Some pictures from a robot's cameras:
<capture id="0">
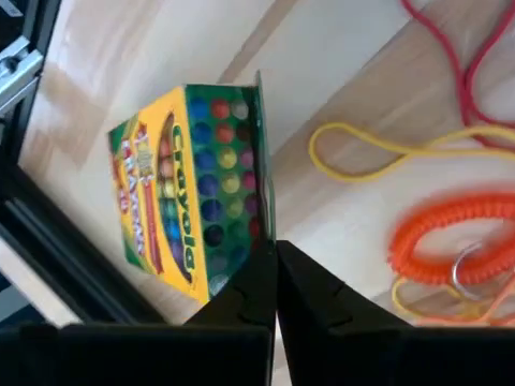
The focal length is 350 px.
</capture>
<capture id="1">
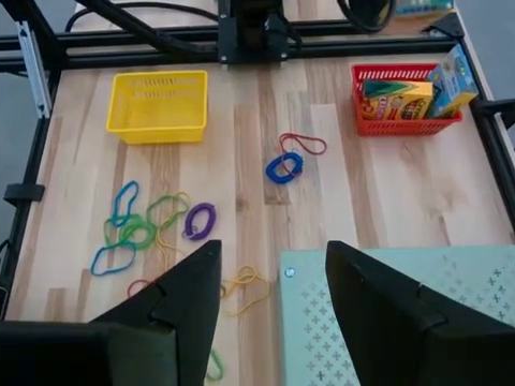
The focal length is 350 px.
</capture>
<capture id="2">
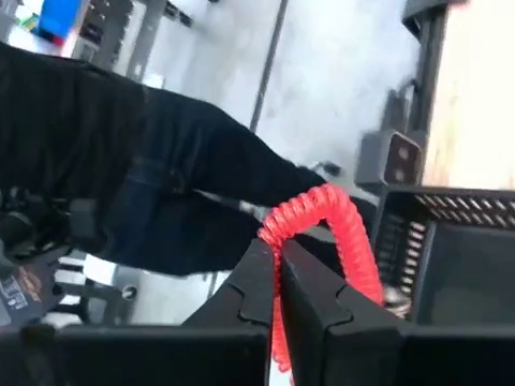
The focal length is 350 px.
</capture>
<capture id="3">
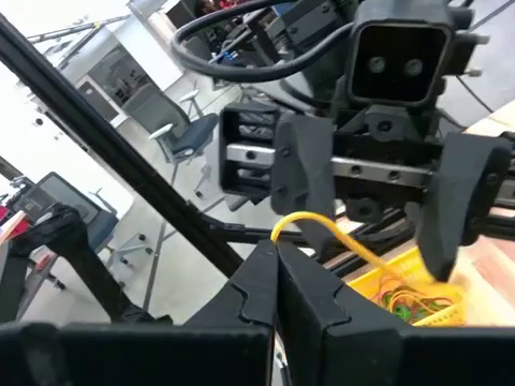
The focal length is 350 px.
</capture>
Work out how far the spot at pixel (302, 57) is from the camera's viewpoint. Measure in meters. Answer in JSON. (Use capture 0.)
{"estimate_m": 0.145}
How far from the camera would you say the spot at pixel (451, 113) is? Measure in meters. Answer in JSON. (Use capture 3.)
{"estimate_m": 2.224}
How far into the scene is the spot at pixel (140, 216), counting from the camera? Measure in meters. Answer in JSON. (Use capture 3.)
{"estimate_m": 4.125}
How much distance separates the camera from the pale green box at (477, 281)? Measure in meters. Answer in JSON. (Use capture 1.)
{"estimate_m": 0.350}
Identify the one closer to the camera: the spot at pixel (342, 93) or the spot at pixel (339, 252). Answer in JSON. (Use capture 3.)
{"estimate": "spot at pixel (342, 93)"}
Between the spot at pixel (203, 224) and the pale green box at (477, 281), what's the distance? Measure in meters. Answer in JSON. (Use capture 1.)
{"estimate_m": 0.343}
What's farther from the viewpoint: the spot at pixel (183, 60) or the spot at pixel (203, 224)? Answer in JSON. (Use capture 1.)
{"estimate": "spot at pixel (183, 60)"}
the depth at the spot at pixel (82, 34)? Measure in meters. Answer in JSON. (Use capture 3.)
{"estimate_m": 4.677}
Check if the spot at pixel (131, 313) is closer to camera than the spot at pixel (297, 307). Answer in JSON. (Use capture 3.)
{"estimate": false}
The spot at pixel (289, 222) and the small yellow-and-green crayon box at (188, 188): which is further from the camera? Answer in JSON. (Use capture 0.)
{"estimate": "spot at pixel (289, 222)"}
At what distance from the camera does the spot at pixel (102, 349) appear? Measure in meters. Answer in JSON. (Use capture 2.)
{"estimate_m": 0.034}
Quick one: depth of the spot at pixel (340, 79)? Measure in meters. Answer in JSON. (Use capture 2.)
{"estimate_m": 1.624}
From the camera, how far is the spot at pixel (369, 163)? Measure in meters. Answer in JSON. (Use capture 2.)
{"estimate_m": 0.272}
